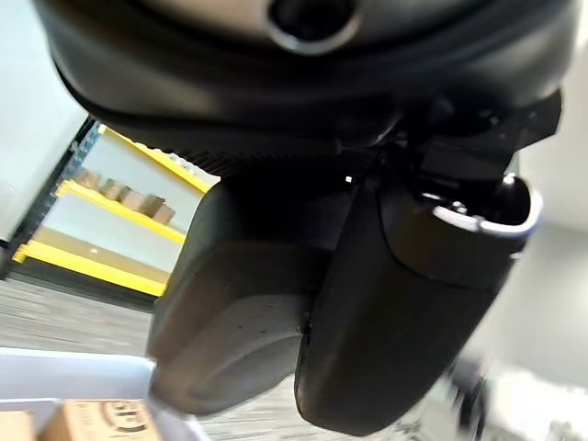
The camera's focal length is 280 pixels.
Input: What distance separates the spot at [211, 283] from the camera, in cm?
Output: It's roughly 8 centimetres from the lens.
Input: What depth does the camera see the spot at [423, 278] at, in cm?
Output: Looks like 6 centimetres.
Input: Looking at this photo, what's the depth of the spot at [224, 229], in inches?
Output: The spot at [224, 229] sits about 3 inches away.
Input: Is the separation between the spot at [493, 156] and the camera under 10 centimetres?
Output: Yes.
